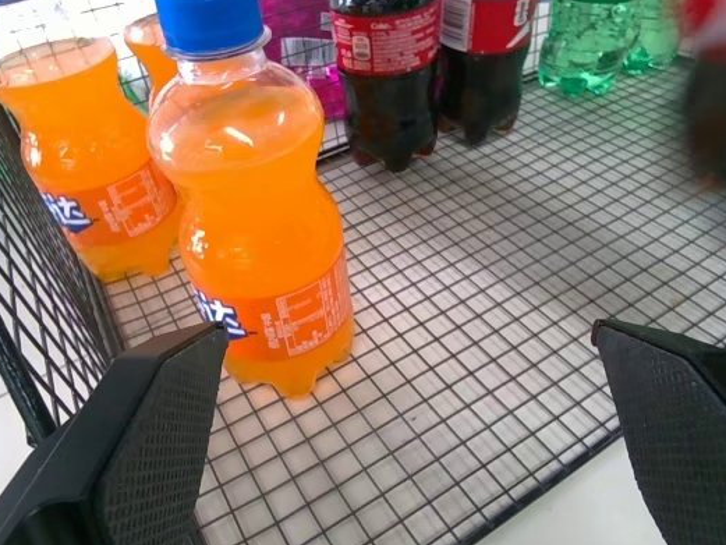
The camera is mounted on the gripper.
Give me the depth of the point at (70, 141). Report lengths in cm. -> 25.1cm.
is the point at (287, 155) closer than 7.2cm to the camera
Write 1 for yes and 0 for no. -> 0
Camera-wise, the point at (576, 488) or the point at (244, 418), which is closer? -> The point at (576, 488).
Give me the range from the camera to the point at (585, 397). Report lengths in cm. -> 23.3cm.
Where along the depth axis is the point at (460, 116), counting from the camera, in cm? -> 36.7cm.
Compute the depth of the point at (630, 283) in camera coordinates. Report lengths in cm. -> 28.0cm.
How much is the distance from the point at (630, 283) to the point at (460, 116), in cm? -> 15.8cm.
